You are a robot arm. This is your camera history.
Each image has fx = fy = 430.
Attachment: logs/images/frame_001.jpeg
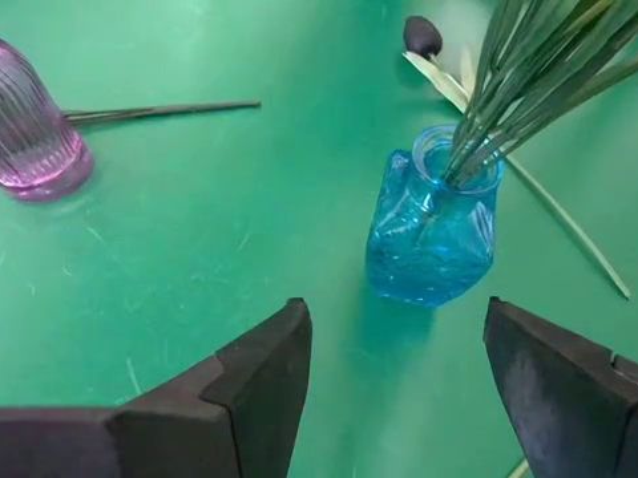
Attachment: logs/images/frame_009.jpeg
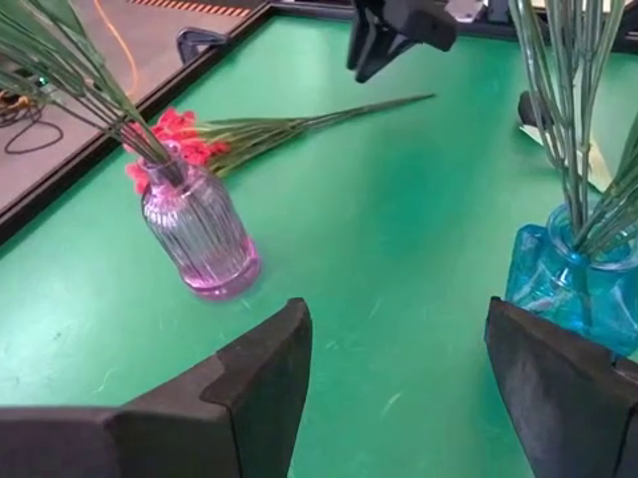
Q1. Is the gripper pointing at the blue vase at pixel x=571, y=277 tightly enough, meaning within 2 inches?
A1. no

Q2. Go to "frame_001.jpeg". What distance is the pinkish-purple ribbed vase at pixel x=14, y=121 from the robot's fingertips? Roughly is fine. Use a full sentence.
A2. The pinkish-purple ribbed vase at pixel x=14, y=121 sits 12 inches from the gripper's fingertips.

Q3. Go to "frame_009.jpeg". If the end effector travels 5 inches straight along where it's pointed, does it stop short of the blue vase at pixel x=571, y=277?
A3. no

